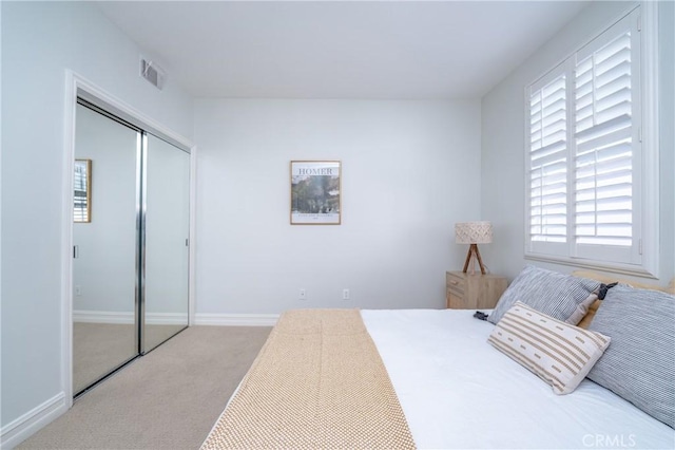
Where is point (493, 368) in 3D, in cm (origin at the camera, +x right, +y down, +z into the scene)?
(69, 64, 124)

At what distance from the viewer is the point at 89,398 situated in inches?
74.9

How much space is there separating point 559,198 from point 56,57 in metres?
3.58

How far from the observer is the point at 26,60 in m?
1.54

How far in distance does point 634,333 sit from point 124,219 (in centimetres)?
328

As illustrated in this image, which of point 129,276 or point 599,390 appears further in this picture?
point 129,276

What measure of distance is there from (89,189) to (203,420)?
1786mm

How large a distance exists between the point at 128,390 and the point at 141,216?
1426mm

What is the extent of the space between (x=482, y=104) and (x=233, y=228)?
338 centimetres

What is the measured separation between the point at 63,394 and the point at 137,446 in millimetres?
697

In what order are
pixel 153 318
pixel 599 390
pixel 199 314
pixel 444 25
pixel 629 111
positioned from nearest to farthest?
pixel 599 390
pixel 629 111
pixel 444 25
pixel 153 318
pixel 199 314

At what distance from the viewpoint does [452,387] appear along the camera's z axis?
108 cm

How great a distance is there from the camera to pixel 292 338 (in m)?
1.56

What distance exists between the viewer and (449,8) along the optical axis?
197 cm

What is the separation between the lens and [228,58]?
2.55m

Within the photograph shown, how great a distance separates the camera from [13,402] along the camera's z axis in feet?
4.85

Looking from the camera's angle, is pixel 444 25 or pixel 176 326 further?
pixel 176 326

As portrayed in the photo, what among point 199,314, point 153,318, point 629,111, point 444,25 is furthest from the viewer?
point 199,314

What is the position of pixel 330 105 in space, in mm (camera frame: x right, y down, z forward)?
(-83, -1457, 3383)

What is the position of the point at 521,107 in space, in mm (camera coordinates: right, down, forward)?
(1757, -1123, 2654)

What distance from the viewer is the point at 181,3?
1.94 meters

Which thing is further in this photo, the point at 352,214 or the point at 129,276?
the point at 352,214

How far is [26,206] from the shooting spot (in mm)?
1550
